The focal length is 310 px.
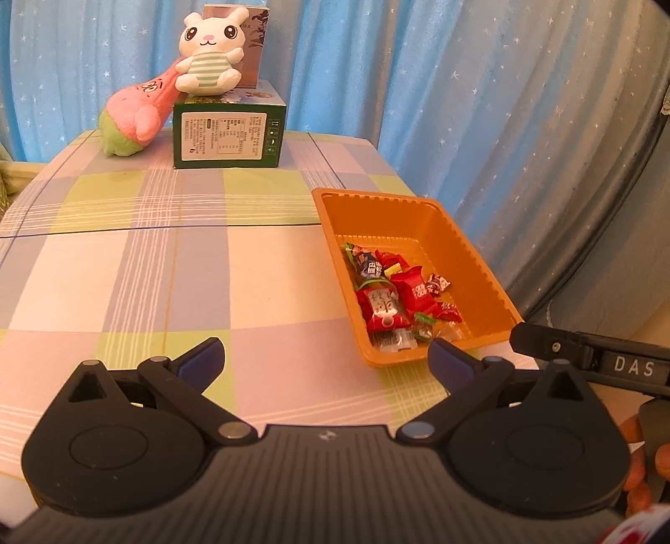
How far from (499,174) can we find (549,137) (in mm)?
238

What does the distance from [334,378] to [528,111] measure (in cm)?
97.1

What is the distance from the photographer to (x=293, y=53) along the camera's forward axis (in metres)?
0.647

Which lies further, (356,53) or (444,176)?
(444,176)

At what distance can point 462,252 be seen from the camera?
1.358 feet

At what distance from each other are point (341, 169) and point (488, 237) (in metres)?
0.765

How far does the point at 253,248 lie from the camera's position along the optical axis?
40.9cm

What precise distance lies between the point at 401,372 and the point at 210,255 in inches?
10.66

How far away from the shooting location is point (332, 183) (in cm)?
57.7

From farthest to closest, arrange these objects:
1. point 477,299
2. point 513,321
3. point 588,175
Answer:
point 588,175, point 477,299, point 513,321

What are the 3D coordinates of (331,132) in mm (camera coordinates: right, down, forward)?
(13, -396, 882)

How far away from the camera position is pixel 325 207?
0.437 meters

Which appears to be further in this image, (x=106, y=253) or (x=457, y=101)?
(x=457, y=101)

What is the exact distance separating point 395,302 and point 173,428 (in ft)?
0.985

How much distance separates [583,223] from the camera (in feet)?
3.072

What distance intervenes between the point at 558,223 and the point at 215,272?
3.830 feet

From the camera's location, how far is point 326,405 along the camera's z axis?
0.277m

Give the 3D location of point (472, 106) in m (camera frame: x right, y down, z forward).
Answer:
(0.415, -0.453, 0.743)

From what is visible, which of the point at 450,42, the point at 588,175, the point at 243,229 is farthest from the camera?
the point at 588,175

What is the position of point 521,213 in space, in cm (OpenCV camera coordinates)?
(71.9, -19.2, 98.6)

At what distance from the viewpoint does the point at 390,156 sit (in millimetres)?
931

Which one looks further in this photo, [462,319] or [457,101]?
[457,101]

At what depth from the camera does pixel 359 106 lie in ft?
2.596
